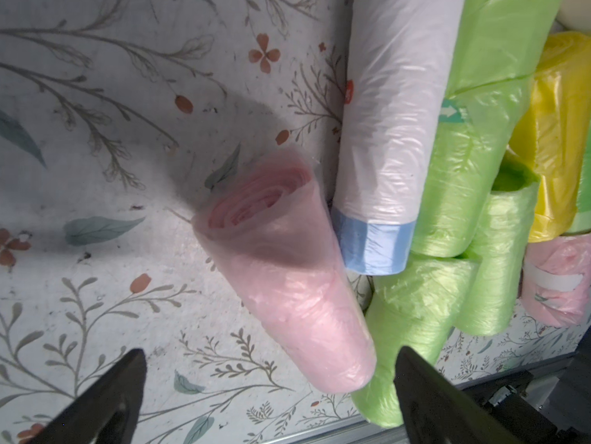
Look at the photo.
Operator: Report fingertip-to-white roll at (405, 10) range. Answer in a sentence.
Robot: The separation between the fingertips and the white roll at (405, 10) measures 5.1 inches.
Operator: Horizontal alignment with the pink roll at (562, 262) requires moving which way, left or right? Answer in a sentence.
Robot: To grasp the pink roll at (562, 262), the jaws have to slide right.
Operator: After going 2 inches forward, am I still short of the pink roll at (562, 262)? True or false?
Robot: True.
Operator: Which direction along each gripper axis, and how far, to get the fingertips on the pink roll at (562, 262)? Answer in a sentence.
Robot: Measured from the fingertips in the gripper frame, the pink roll at (562, 262) lies 10.7 inches to the right, 2.4 inches down and 5.3 inches forward.
